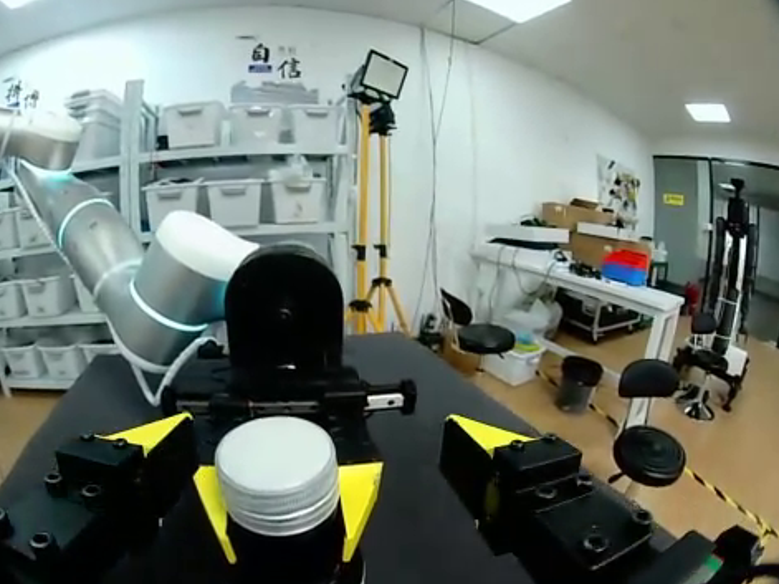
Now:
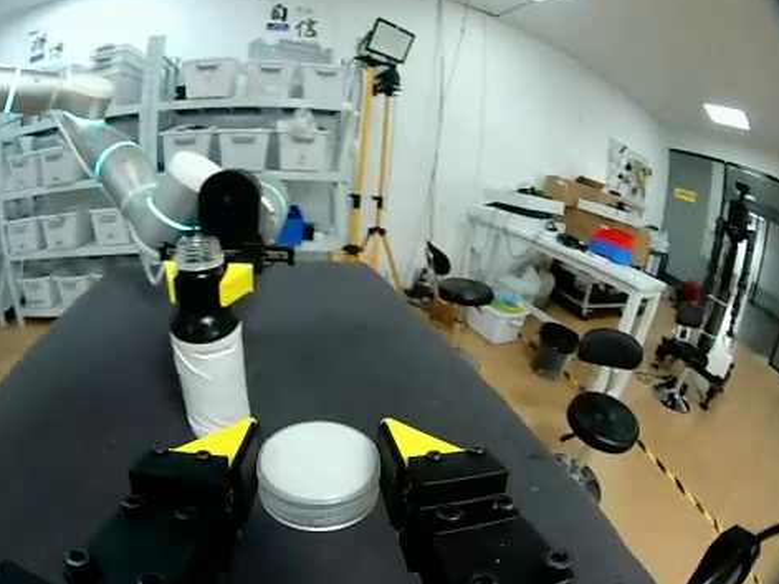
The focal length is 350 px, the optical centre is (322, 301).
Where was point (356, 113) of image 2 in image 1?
[352, 155]
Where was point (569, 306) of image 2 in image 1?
[579, 333]
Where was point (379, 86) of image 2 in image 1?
[373, 125]
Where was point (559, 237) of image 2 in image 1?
[572, 267]
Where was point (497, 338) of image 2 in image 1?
[516, 379]
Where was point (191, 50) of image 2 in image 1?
[171, 96]
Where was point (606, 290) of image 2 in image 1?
[613, 310]
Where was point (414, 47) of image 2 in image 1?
[407, 80]
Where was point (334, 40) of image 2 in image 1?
[320, 80]
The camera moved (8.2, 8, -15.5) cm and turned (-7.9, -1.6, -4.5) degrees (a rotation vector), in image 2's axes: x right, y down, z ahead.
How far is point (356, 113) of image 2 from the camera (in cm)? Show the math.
Same point in image 1: (352, 155)
Lens distortion: too large to triangulate
Depth by eye ≈ 174.1 cm
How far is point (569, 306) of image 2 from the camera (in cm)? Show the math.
Same point in image 1: (579, 333)
Lens distortion: too large to triangulate
Depth by eye ≈ 275.4 cm
